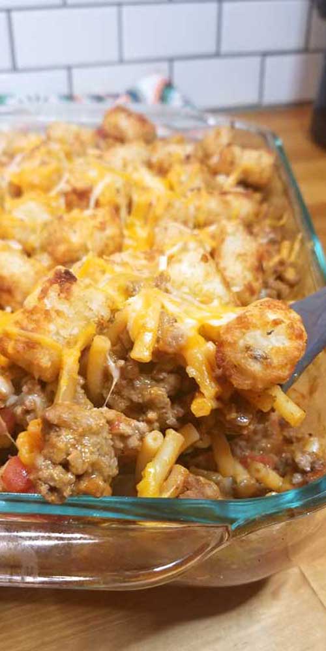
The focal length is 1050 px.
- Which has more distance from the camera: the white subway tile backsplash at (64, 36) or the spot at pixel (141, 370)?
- The white subway tile backsplash at (64, 36).
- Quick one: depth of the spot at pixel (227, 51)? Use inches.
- 63.3 in.
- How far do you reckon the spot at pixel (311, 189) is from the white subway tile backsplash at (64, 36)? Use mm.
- 447 mm.
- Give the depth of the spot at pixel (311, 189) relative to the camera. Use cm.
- 138.4 cm.
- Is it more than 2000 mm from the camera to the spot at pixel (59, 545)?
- No.
